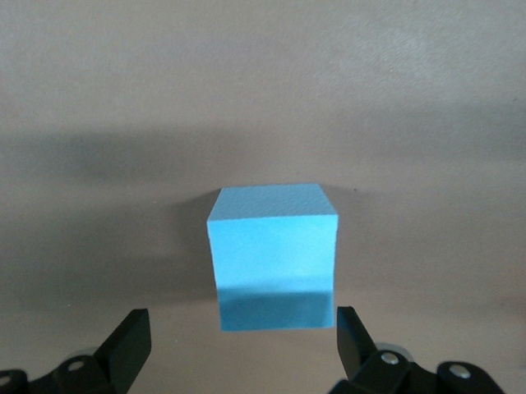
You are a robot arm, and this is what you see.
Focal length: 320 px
**Question:** In the wrist view, how should the gripper be shifted to sit in line with the blue block at [273, 233]?
**Answer:** 1 cm to the right, 5 cm up

